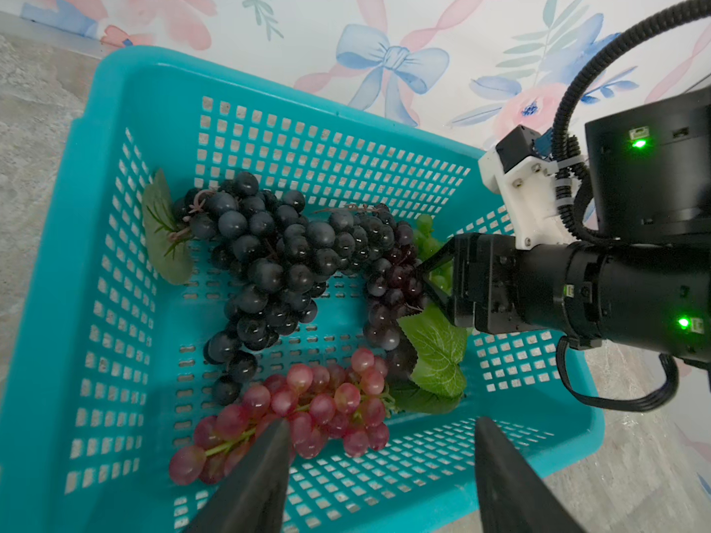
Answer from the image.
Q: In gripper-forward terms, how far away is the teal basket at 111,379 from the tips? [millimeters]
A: 53 millimeters
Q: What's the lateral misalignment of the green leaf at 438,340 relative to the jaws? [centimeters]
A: Right by 4.4 centimeters
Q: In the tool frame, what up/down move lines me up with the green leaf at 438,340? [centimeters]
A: Down by 9.8 centimeters
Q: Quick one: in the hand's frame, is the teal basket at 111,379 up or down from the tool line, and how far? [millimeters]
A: Down by 39 millimeters
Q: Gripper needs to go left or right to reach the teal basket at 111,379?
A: Left
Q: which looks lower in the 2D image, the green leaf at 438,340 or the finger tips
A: The finger tips
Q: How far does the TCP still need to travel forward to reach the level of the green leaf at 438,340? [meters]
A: 0.142 meters
